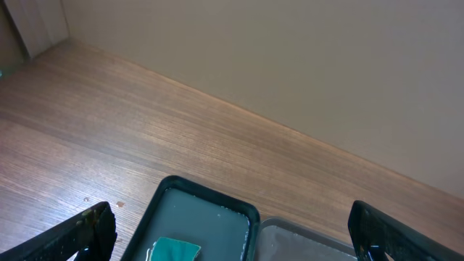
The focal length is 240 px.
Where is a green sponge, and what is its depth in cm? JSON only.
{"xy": [171, 249], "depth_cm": 35.3}
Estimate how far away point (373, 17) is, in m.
0.41
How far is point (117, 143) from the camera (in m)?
0.47
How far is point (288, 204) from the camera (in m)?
0.49
